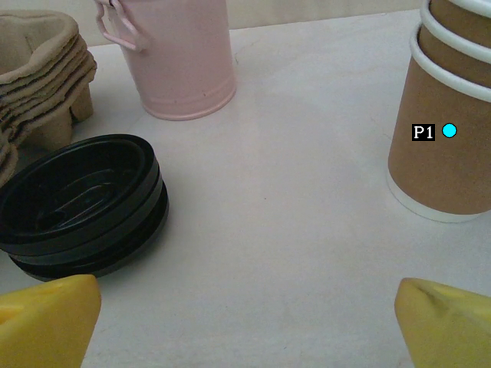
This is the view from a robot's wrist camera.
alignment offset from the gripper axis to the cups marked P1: Right 0.089m, up 0.034m
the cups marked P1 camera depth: 0.133m
